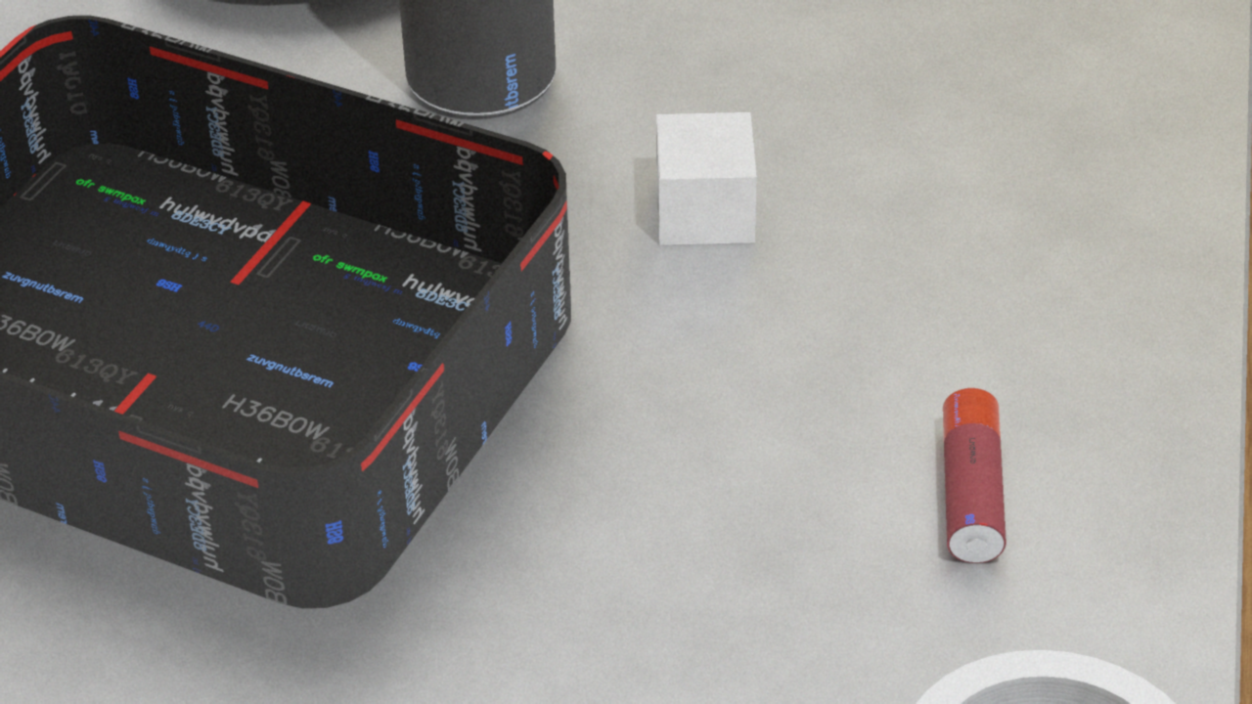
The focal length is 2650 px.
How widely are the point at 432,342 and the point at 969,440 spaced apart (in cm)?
21.5

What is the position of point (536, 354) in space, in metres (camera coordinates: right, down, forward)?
(-0.034, 0.001, 1.019)

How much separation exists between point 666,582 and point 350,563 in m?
0.112

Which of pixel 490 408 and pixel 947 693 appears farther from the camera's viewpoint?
pixel 490 408

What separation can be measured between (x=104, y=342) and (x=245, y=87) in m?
0.120

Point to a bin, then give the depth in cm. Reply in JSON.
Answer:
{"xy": [256, 305], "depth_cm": 105.1}

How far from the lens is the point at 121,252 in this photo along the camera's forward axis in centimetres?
107.6

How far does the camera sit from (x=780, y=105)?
1147 millimetres

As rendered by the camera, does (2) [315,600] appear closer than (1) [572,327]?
Yes

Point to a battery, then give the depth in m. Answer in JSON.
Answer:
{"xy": [973, 476], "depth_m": 0.951}

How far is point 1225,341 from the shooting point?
1.032 m

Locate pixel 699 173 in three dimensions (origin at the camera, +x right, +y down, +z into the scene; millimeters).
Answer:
(29, -71, 1058)

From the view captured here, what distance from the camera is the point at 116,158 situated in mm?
1122

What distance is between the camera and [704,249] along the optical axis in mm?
1077

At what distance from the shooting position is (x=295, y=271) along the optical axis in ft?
3.499

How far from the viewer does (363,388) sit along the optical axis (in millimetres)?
1015

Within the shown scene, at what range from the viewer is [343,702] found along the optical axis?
35.63 inches

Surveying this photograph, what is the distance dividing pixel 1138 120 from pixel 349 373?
36.1 cm

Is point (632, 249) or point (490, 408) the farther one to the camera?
point (632, 249)
